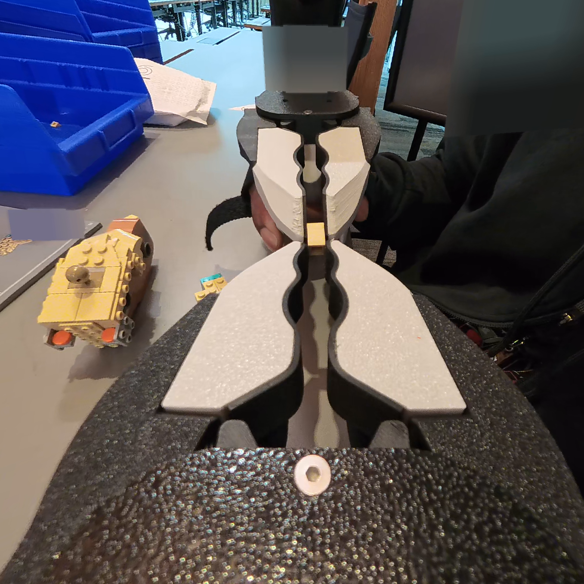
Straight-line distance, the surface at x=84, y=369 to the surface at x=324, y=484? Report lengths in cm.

19.6

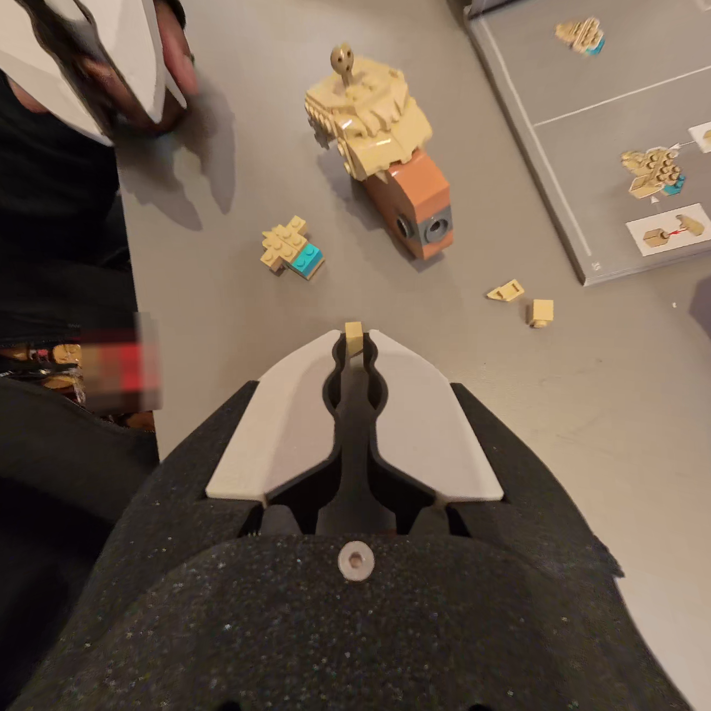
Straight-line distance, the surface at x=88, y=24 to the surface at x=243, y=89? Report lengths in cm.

9.5

